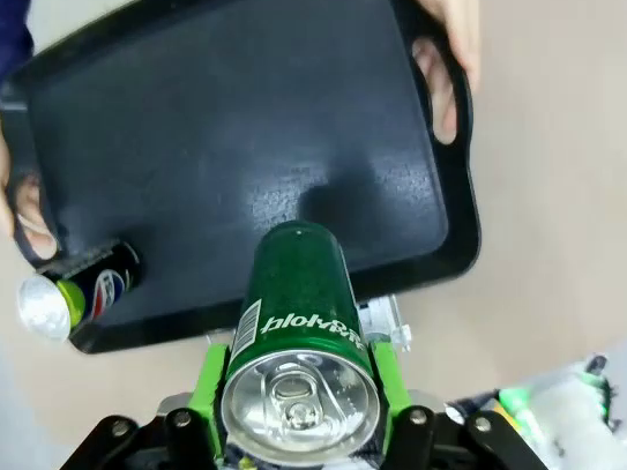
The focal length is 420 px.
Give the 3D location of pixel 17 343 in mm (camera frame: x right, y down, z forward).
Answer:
(-539, 199, 614)

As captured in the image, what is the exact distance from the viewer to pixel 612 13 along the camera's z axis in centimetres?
42.3

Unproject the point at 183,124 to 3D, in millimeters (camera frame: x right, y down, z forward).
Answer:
(-110, -93, 333)

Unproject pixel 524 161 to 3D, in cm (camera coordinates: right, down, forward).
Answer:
(26.9, -9.4, 48.3)

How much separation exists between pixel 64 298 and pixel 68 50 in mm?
222

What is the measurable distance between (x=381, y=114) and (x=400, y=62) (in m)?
0.045

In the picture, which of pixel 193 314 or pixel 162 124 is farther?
pixel 193 314

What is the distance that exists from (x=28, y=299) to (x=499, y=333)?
554 mm

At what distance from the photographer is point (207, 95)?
0.326 metres

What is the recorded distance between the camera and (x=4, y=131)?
1.049ft

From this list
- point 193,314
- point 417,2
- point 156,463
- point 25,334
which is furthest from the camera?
point 25,334

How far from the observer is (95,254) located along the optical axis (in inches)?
12.54

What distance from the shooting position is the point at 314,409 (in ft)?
0.394

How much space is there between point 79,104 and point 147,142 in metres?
0.084

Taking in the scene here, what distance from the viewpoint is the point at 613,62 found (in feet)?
1.442

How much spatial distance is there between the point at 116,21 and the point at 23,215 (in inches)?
8.06

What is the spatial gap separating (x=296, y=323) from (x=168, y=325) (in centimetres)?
27.9

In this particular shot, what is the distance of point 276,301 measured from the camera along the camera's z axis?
148 mm

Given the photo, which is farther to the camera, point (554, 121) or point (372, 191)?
point (554, 121)

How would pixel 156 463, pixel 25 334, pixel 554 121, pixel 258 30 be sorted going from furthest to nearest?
pixel 25 334 > pixel 554 121 > pixel 258 30 > pixel 156 463

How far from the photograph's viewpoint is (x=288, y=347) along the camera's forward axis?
0.117 m

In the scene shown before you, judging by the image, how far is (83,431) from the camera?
0.647 metres

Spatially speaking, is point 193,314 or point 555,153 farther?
point 555,153
